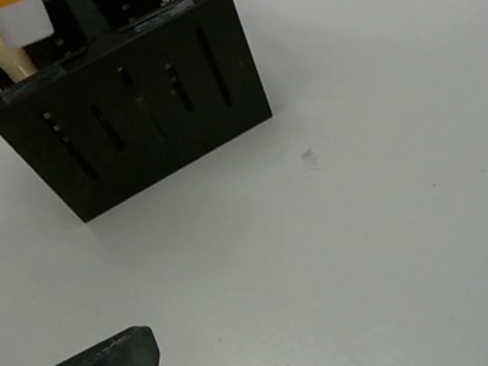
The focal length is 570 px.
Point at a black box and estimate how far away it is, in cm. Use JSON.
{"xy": [145, 84], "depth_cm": 41.7}
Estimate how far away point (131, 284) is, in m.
0.442
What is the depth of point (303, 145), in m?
0.483
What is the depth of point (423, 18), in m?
0.537
